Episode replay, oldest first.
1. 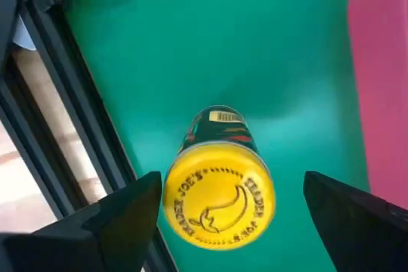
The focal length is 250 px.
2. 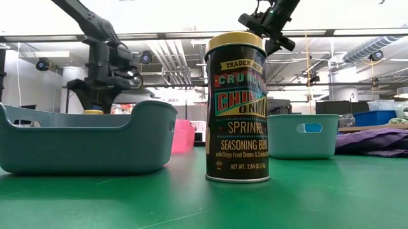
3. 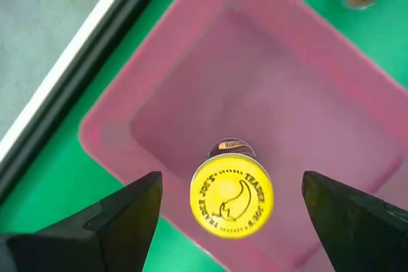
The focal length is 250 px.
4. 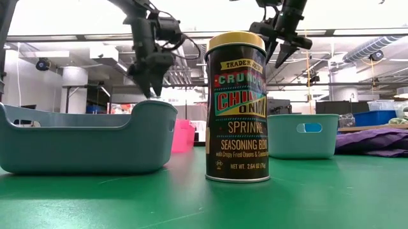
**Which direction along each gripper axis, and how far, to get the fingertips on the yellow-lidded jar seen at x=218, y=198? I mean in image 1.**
Left: 1 centimeter, down: 0 centimeters, back: 1 centimeter.

